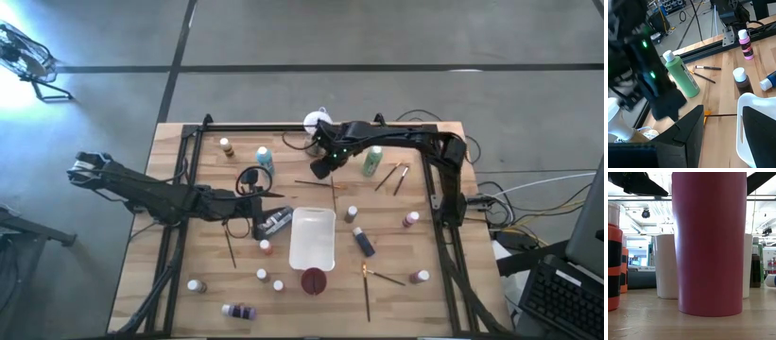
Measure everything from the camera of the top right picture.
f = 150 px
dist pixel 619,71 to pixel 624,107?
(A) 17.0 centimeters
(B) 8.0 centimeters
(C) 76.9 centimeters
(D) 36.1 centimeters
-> B
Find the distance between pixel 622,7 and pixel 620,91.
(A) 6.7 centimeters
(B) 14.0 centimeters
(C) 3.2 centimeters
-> B
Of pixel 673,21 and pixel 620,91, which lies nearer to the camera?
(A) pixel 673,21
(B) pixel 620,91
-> B
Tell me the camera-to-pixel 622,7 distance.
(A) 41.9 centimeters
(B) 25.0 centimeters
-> B
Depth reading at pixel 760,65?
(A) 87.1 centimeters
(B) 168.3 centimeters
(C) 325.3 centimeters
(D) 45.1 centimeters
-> D
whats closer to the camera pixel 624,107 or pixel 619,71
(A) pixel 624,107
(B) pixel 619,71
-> B
